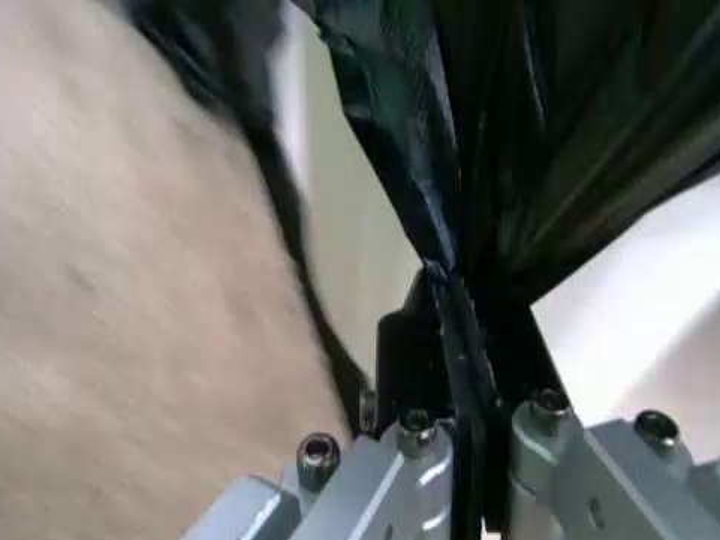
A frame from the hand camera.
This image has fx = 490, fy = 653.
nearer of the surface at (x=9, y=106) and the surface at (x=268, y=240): The surface at (x=9, y=106).
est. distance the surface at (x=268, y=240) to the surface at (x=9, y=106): 29 cm.
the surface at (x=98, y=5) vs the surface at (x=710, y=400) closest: The surface at (x=710, y=400).
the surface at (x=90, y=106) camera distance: 50 cm.
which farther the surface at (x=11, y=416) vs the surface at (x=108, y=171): The surface at (x=108, y=171).
